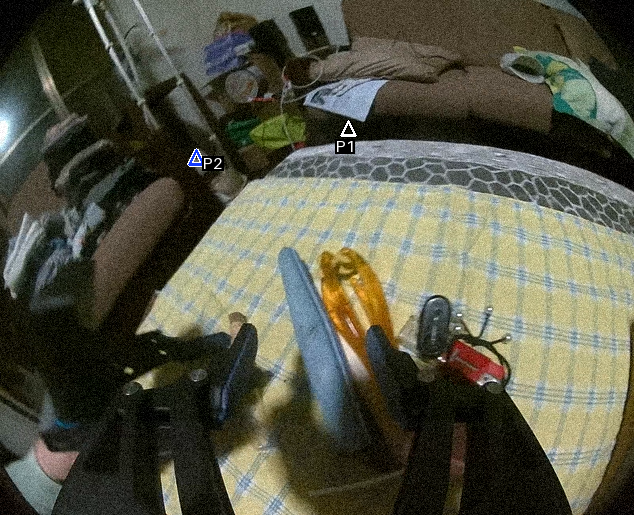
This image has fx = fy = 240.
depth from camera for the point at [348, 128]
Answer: 76.7 centimetres.
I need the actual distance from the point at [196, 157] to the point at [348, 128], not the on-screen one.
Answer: 77.5 centimetres.
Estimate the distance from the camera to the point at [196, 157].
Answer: 106.5 centimetres.
